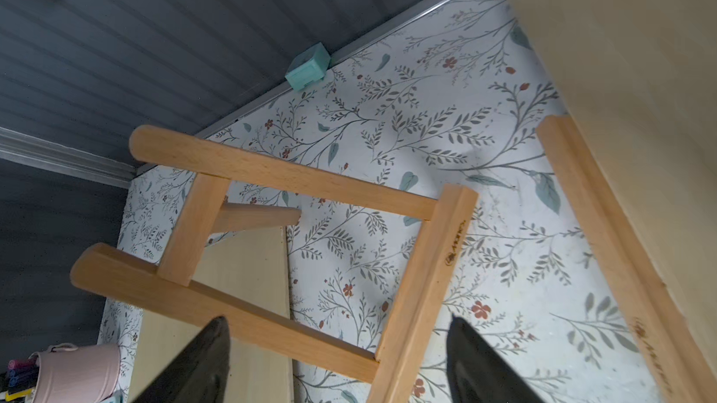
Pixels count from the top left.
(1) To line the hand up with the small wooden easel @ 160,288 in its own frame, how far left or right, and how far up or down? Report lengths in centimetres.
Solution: left: 10.1 and down: 4.0
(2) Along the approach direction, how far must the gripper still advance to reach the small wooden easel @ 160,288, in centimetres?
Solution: 5.4
